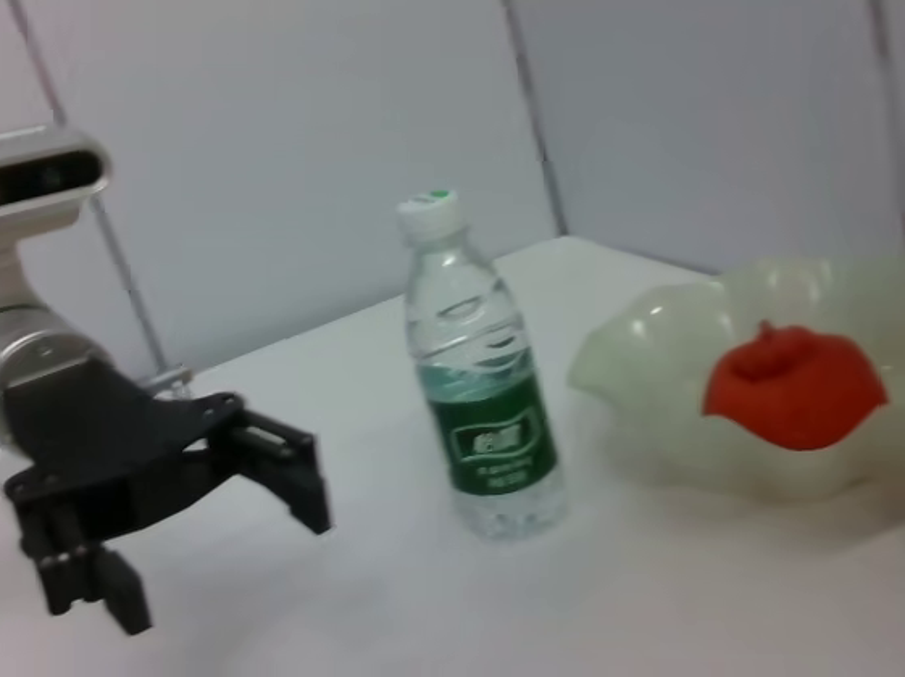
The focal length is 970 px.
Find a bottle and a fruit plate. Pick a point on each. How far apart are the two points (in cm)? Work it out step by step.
Bottle: at (470, 347), depth ≈ 46.6 cm
Fruit plate: at (649, 361), depth ≈ 58.3 cm
Offset in the image plane ≈ 11.6 cm
Depth offset = 58.3 − 46.6 = 11.7 cm
Total distance = √(offset in the image plane² + depth offset²) = √(11.6² + 11.7²) = 16.5 cm
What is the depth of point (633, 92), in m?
0.766
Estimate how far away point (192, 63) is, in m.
0.817
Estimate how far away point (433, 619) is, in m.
0.453
